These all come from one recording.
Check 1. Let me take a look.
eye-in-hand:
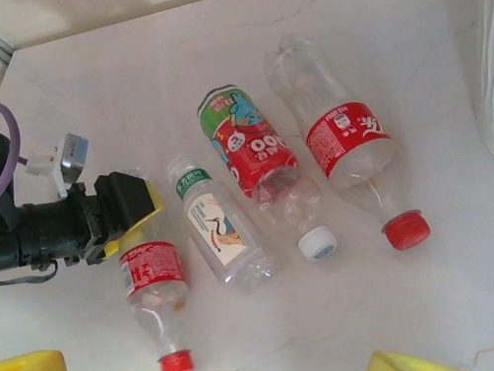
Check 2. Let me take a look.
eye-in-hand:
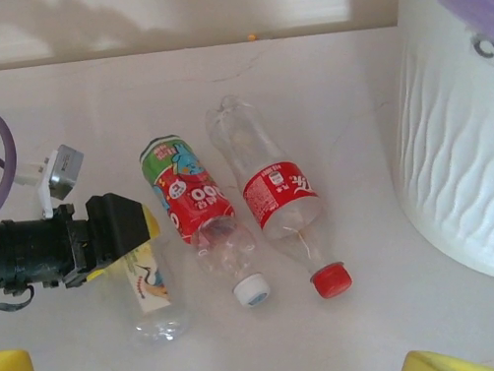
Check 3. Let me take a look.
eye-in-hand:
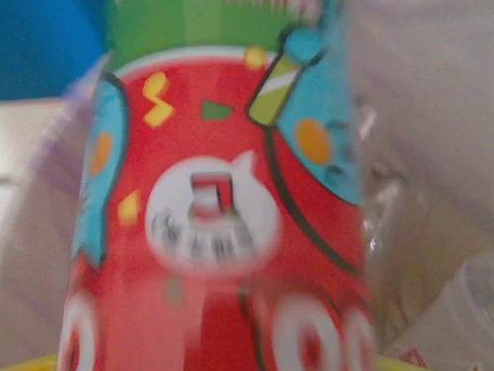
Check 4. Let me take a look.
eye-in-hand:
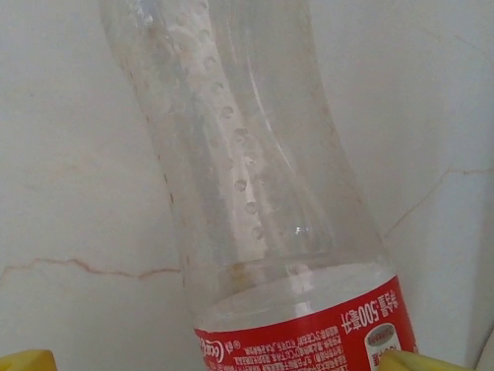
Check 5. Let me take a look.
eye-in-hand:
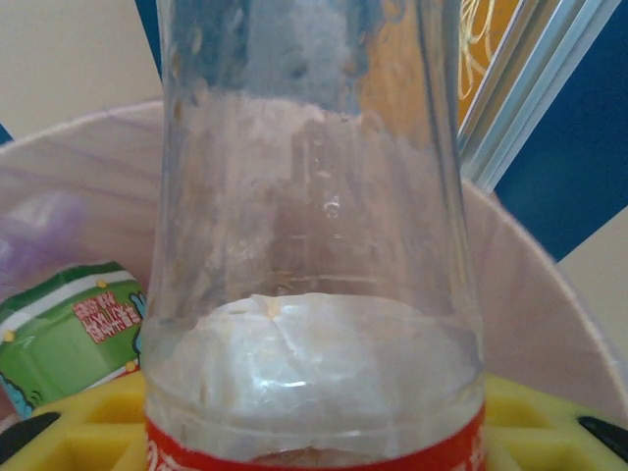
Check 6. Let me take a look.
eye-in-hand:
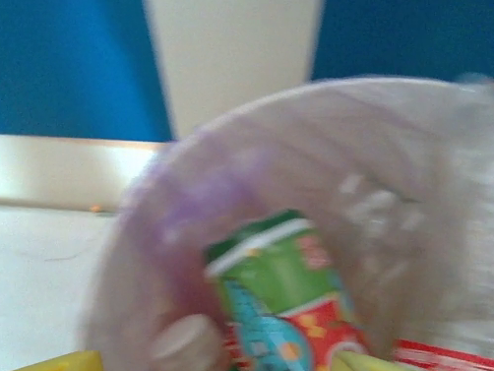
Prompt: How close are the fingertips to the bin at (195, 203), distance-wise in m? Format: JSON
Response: {"estimate_m": 0.121}

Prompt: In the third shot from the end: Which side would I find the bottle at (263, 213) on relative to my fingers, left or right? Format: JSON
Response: {"estimate": "right"}

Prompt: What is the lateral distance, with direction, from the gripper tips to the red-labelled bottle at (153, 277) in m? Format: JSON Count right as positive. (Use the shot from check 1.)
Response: {"right_m": -0.060}

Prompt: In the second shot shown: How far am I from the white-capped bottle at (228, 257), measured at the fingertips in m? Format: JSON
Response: {"estimate_m": 0.305}

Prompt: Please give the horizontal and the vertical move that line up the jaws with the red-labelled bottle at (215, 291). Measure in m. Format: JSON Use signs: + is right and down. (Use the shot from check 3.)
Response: {"right_m": -0.001, "down_m": -0.036}

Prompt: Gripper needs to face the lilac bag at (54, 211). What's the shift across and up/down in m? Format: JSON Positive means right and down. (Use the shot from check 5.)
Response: {"right_m": -0.122, "down_m": -0.002}

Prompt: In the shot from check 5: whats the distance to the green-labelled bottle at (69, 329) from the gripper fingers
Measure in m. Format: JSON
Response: {"estimate_m": 0.104}

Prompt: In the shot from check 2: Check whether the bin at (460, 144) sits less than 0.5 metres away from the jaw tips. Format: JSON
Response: {"estimate": true}

